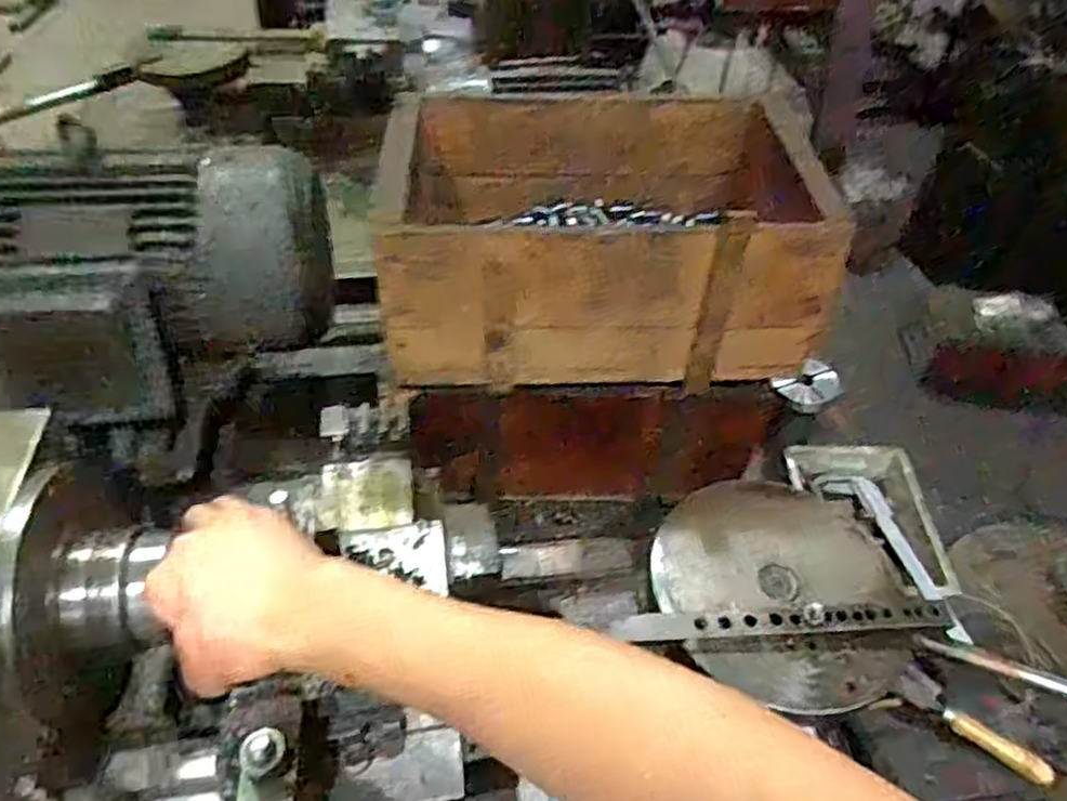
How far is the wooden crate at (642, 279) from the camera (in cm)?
67.0
